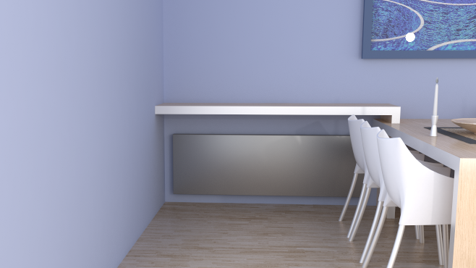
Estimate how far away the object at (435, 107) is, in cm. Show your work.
Edge pixels: (437, 78), (433, 136)
Actual size ≈ 34.4 cm
Size in pixels = √((437 - 433)² + (136 - 78)²) = 58 px
Focal length ≈ 640 px
Depth = focal length × actual size / size in pixels = 640 × 34.4 / 58 = 379.6 cm
